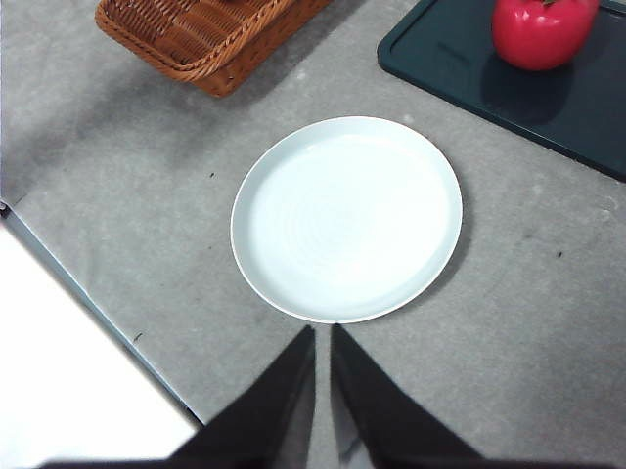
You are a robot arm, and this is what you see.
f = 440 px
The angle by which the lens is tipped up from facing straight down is 29 deg.
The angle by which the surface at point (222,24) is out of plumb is 89 deg.
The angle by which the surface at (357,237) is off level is 0 deg.
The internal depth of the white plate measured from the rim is 0.5 inches.
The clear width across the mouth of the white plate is 6.9 inches.
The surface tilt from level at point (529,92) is 2 deg.
